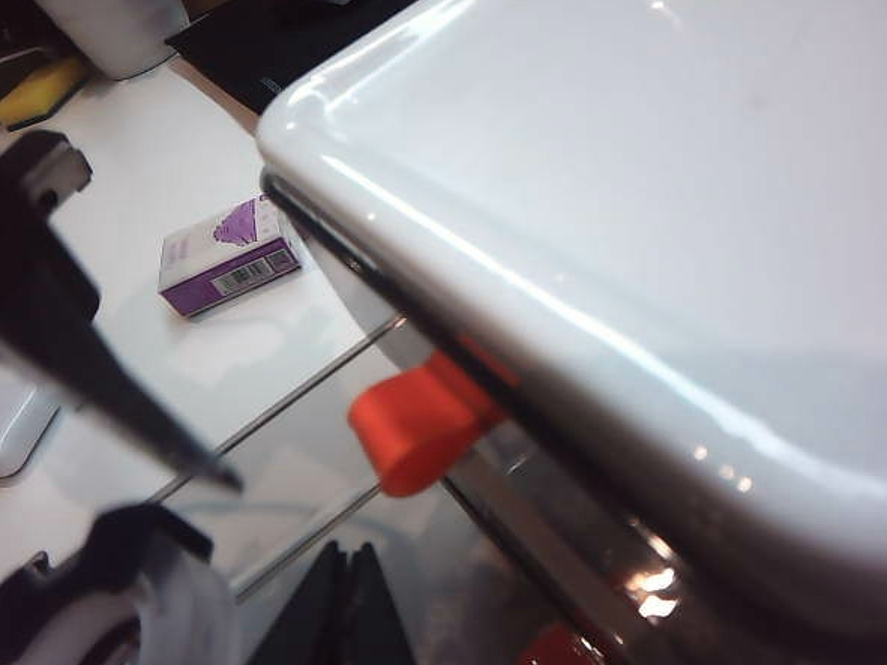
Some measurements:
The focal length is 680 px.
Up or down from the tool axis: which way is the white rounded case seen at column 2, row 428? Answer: Down
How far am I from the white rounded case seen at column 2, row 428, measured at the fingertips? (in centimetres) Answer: Approx. 32.3cm
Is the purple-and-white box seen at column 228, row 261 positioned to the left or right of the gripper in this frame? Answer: Left
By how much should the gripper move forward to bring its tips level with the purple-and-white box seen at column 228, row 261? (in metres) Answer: Approx. 0.261m
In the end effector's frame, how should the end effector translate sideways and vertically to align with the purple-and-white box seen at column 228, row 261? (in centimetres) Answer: Left 9.7cm and down 9.0cm
